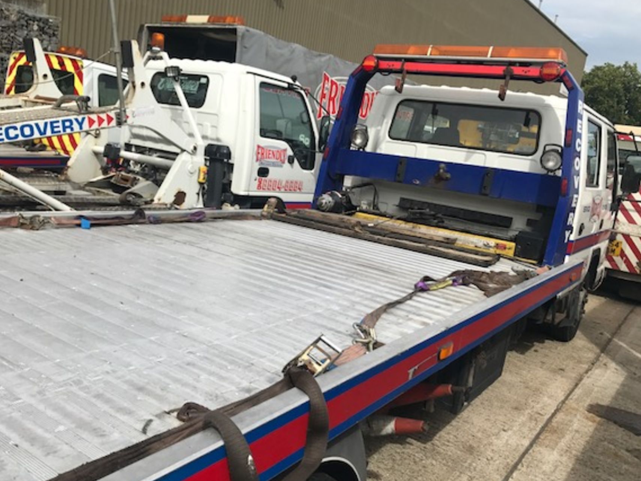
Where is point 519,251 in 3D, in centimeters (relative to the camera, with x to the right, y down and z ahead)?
(157, 9, 487)

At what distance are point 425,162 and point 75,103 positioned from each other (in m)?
3.32

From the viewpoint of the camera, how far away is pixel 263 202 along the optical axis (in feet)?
24.1

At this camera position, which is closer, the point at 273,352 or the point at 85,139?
the point at 273,352

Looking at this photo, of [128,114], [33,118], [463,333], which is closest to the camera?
[463,333]

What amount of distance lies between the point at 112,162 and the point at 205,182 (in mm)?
1573

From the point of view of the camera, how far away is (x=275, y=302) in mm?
2894

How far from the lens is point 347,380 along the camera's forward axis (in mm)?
2010

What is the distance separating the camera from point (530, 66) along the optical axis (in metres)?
4.97

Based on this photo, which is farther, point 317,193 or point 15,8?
point 15,8

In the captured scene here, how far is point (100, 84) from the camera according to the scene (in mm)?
8268

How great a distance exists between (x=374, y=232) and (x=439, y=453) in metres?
1.84

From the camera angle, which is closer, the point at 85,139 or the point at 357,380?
the point at 357,380

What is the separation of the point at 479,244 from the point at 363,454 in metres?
2.81

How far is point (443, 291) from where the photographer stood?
3505 mm

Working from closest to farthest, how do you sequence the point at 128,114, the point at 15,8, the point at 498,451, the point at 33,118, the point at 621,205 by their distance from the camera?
the point at 498,451
the point at 33,118
the point at 128,114
the point at 621,205
the point at 15,8

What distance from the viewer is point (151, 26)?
985 cm

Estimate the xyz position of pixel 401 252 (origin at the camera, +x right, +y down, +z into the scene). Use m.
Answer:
(0.60, 0.09, 4.54)

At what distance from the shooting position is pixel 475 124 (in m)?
5.63

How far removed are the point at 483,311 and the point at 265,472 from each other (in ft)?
5.67

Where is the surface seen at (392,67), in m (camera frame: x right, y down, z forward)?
(0.63, -1.53, 5.46)

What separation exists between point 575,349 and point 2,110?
599 cm

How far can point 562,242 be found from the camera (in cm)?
487
